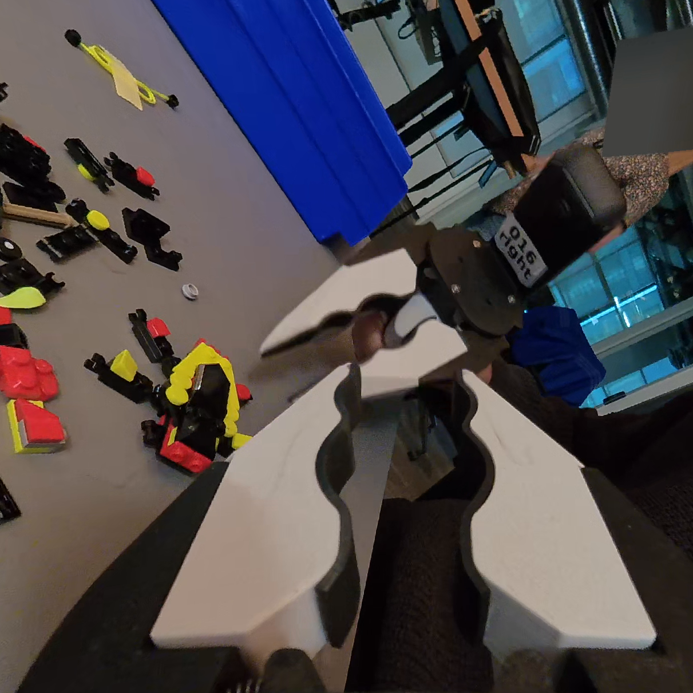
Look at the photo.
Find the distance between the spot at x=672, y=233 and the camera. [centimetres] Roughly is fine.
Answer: approximately 466 cm
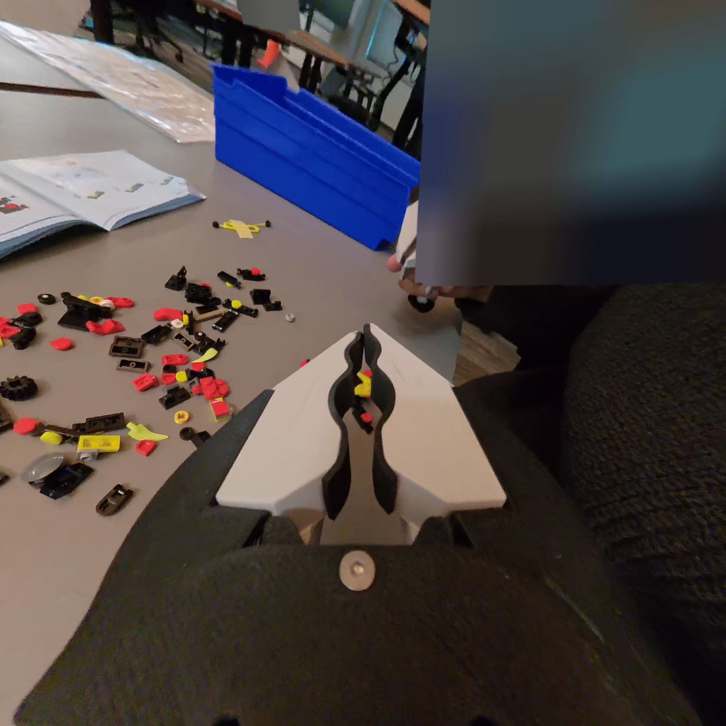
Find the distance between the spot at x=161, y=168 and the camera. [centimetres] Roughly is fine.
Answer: approximately 37 cm
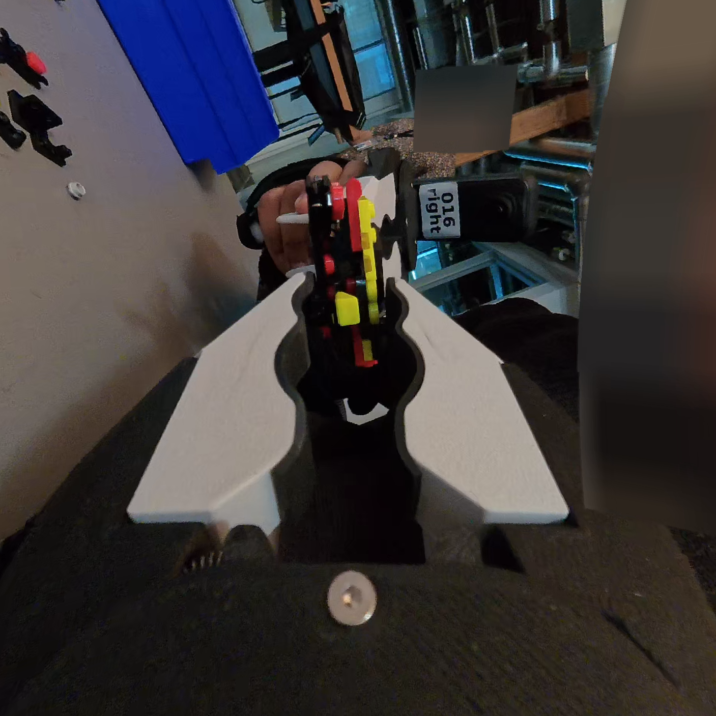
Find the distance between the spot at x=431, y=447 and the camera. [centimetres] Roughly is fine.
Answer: approximately 8 cm
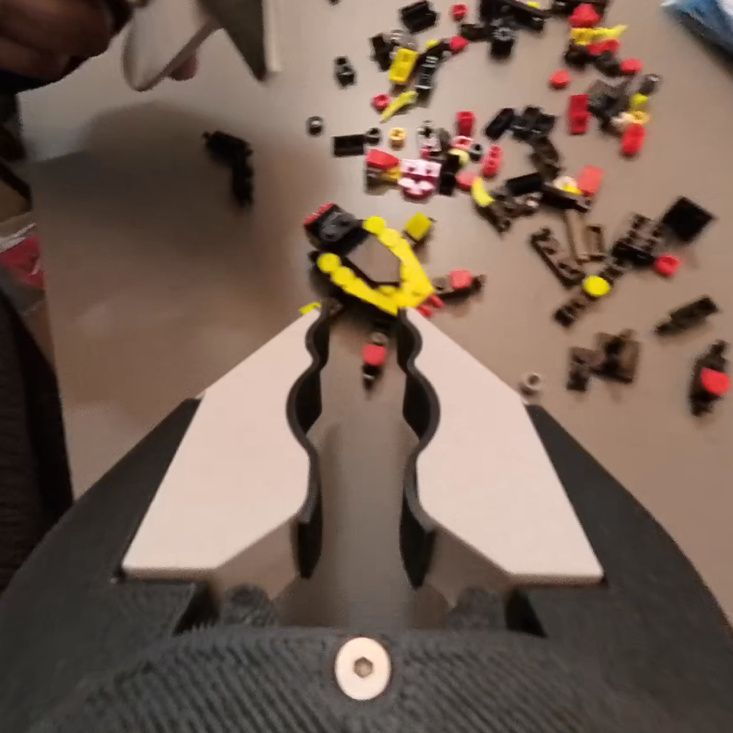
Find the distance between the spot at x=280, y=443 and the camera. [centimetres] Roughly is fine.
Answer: approximately 8 cm
